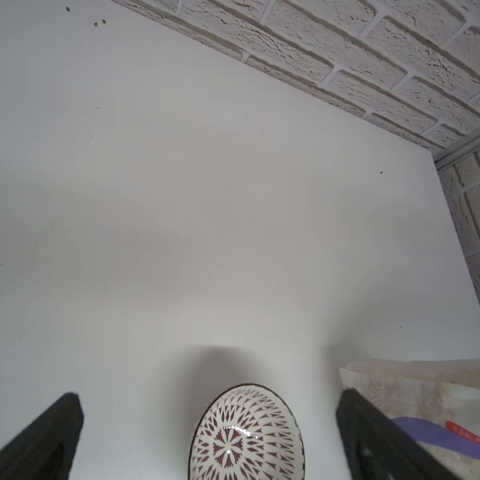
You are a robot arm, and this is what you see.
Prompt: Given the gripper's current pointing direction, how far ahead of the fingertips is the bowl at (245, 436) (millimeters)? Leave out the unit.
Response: 96

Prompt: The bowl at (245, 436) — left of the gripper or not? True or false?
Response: False

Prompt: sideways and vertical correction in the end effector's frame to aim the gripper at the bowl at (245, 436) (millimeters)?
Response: 32 right, 192 down

